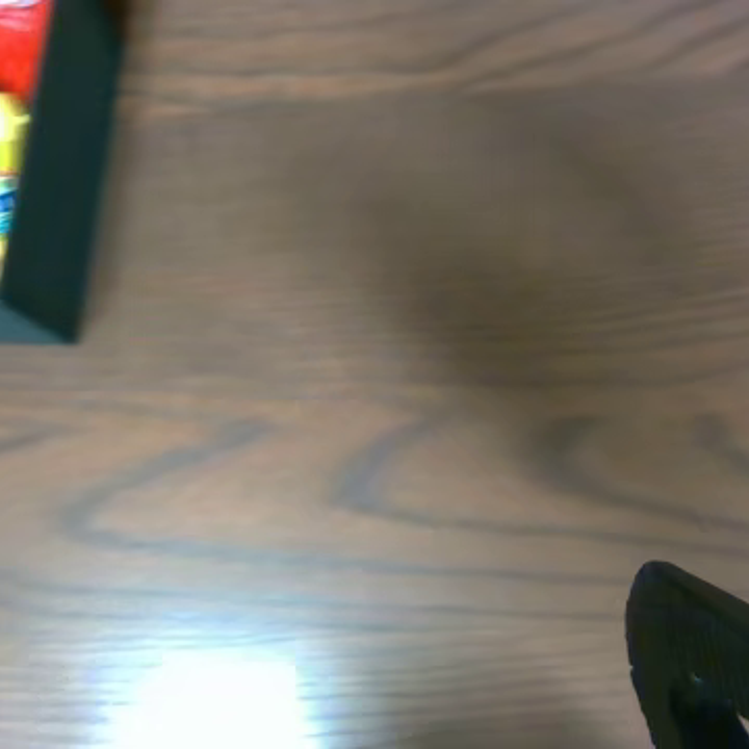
The box at (30, 313) within 11 cm of the fingers' ends? -> No
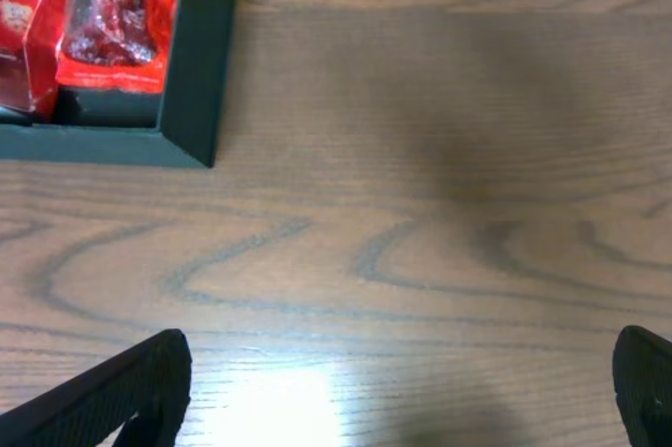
The box at (185, 115) within 17 cm of the fingers' ends? -> No
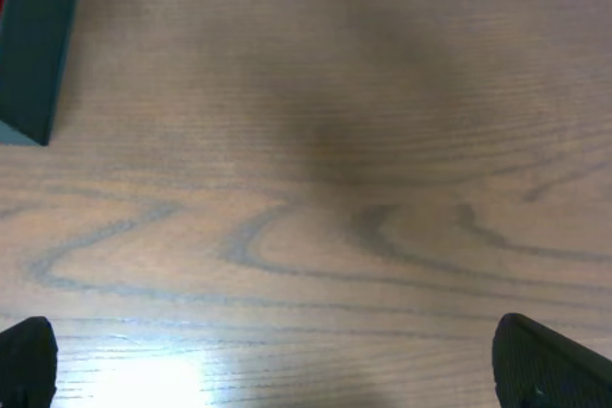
The box at (10, 119) within 20 cm of the fingers' ends? -> No
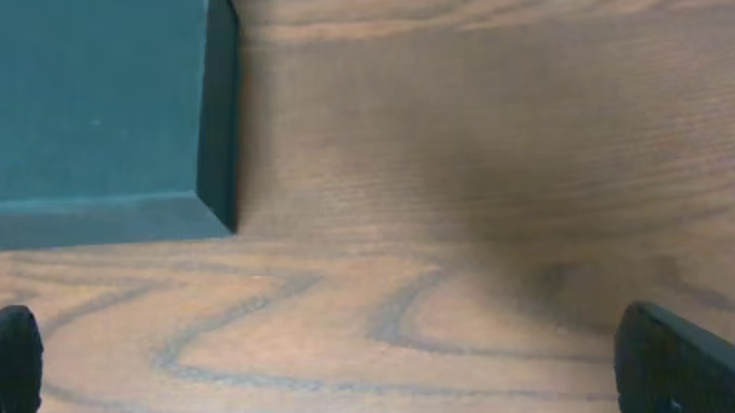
The box at (64, 143) within 10 cm of the fingers' ends? -> No
